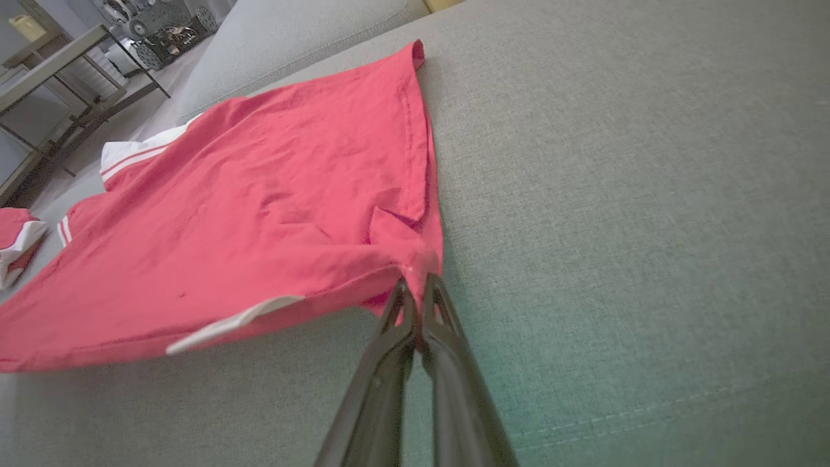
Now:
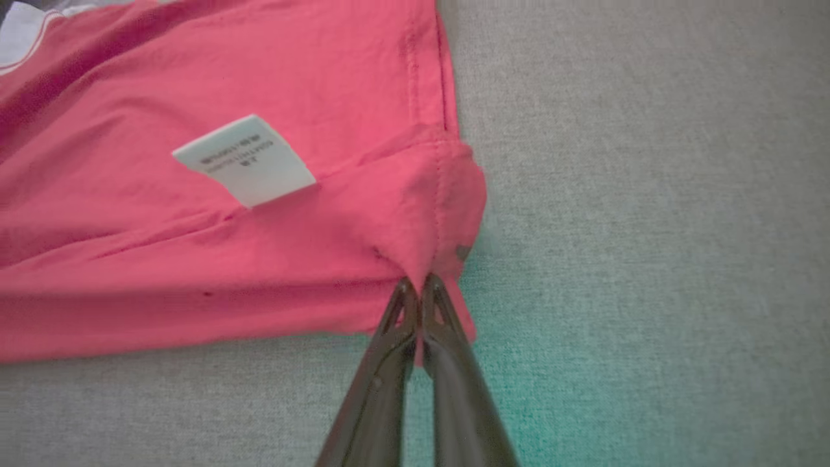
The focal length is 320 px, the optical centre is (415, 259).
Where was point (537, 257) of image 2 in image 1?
[499, 221]
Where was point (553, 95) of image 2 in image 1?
[499, 119]
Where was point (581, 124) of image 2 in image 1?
[520, 132]
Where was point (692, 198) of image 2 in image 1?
[604, 161]
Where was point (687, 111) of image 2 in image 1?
[595, 105]
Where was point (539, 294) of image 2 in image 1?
[504, 243]
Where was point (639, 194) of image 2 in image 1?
[564, 167]
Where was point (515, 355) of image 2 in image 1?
[493, 284]
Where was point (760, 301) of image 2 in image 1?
[665, 215]
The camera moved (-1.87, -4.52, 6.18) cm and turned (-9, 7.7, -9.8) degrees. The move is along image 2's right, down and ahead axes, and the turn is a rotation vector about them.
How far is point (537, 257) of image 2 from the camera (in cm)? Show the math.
Same point in image 1: (499, 221)
Lens distortion: small
Corrected for the turn = (499, 221) rotated by (9, -7.7, 9.8) degrees = (466, 182)
Parallax in y = 182 - 257 = -75 px
Pixels from centre = 182 - 259 = -77 px
Depth = (focal length · move down - pixels from centre · move ahead) / parallax = (320 · (-4.52) - (-77) · 6.18) / (-75) = (-1446.4 - (-475.86)) / (-75) = -970.54 / (-75) = 12.9 cm
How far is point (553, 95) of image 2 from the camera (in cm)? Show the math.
Same point in image 1: (499, 119)
Lens distortion: small
Corrected for the turn = (499, 119) rotated by (9, -7.7, 9.8) degrees = (487, 74)
Parallax in x = 487 - 553 = -66 px
Pixels from centre = 487 - 415 = 72 px
Depth = (focal length · move right - pixels from centre · move ahead) / parallax = (320 · (-1.87) - 72 · 6.18) / (-66) = (-598.4 - 444.96) / (-66) = -1043.36 / (-66) = 15.8 cm
